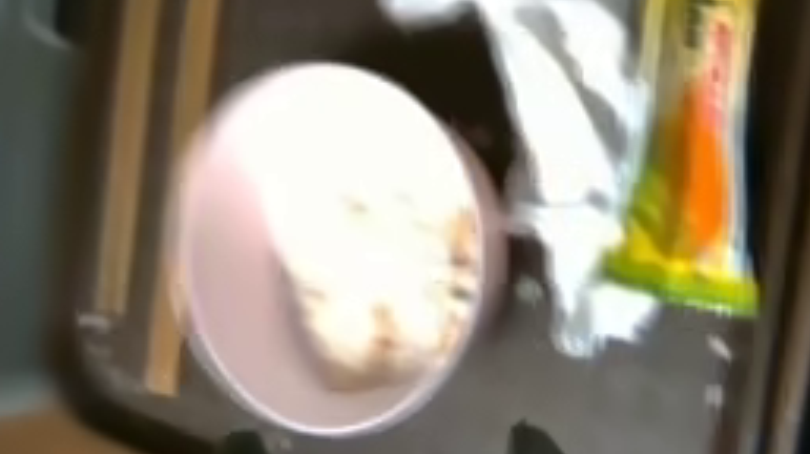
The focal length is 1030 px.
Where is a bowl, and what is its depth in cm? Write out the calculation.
Position in the image: (316, 260)
Opposite edges: (199, 131), (454, 367)
Size in pixels = √((454 - 199)² + (367 - 131)²) = 347 px
True size ≈ 12.3 cm
Distance from the camera = focal length × true size / size in pixels = 1030 × 12.3 / 347 = 36.5 cm
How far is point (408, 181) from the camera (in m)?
0.355
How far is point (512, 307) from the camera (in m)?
0.344
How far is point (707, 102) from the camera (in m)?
0.299
